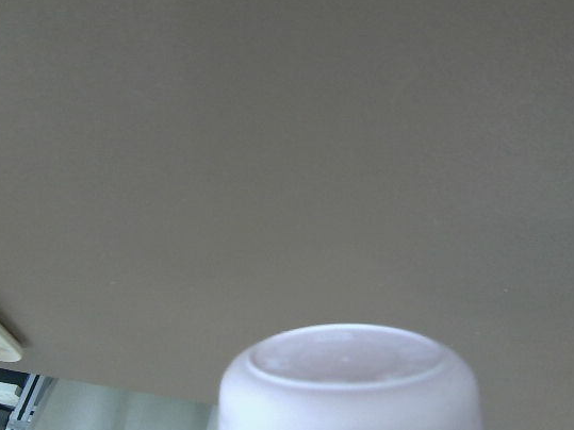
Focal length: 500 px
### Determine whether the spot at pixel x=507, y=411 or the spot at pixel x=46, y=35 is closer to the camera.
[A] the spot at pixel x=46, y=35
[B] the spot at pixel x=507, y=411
A

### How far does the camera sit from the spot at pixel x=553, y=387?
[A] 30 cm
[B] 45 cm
B

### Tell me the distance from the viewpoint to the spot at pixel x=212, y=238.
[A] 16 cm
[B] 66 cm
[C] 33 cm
C

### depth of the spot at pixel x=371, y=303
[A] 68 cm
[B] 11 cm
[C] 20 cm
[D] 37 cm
D

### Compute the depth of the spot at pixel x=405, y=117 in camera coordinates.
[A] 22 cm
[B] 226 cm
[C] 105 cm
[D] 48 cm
A

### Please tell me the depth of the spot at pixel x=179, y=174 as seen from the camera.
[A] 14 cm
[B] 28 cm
B

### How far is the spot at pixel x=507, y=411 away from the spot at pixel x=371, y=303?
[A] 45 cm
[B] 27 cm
B

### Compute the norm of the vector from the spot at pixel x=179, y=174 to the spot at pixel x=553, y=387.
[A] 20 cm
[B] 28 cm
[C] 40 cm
C

